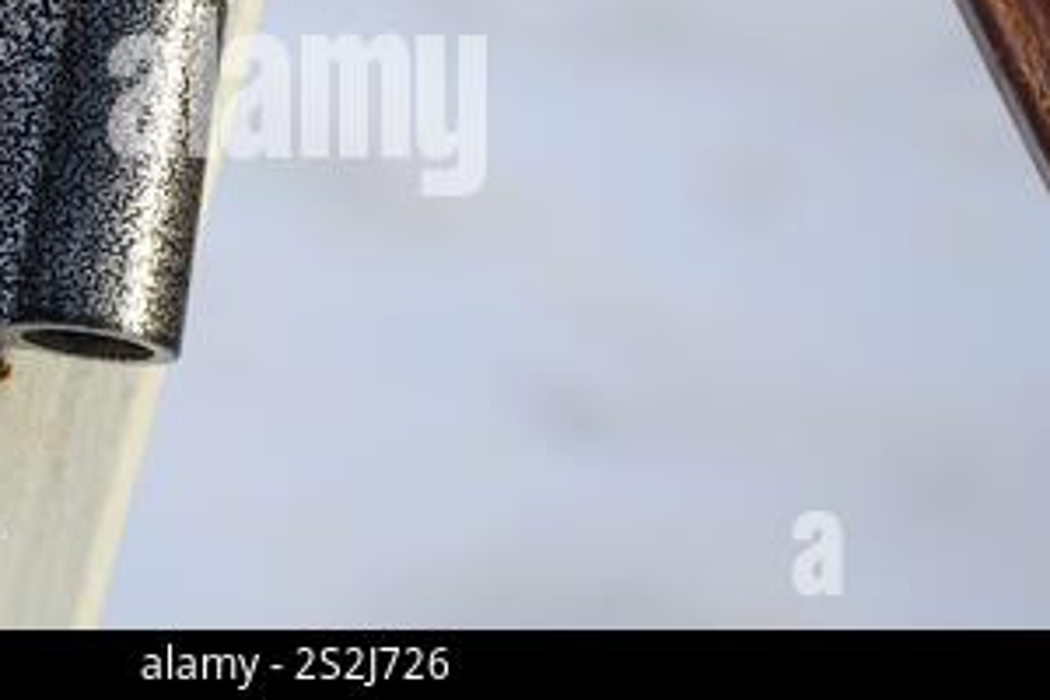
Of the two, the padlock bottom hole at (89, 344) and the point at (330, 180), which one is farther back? The point at (330, 180)
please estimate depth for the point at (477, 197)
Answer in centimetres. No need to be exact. Around 87 centimetres
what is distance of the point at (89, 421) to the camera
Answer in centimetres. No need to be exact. Around 74 centimetres
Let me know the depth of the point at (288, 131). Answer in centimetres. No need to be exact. Around 75 centimetres
